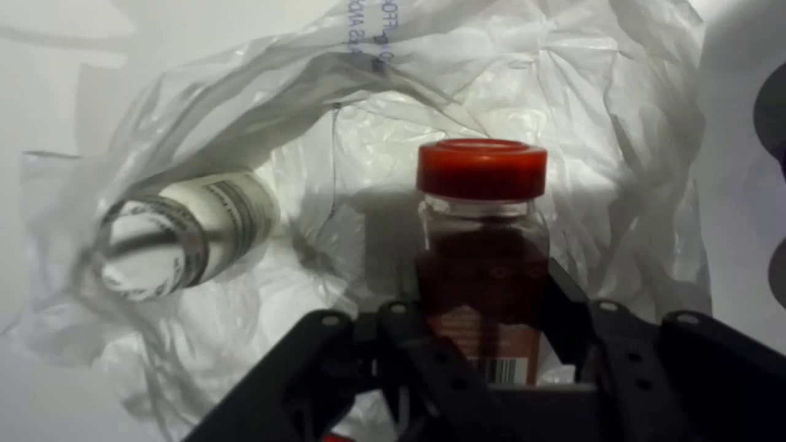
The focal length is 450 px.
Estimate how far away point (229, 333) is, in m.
0.264
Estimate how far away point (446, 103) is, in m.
0.214
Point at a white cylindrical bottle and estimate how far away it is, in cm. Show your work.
Position in the image: (223, 211)
Edge pixels: (98, 261), (276, 204)
Apparent size = sqrt((276 - 98)**2 + (261 - 204)**2) = 187 px
Actual size ~ 8.5 cm
Distance from the camera = focal length * actual size / apparent size = 450 * 8.5 / 187 = 20.5 cm
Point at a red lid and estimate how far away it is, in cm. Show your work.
Position in the image: (481, 175)
Edge pixels: (417, 167), (546, 173)
Apparent size = sqrt((546 - 417)**2 + (173 - 167)**2) = 129 px
Actual size ~ 4.1 cm
Distance from the camera = focal length * actual size / apparent size = 450 * 4.1 / 129 = 14.3 cm
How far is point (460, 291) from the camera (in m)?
0.143
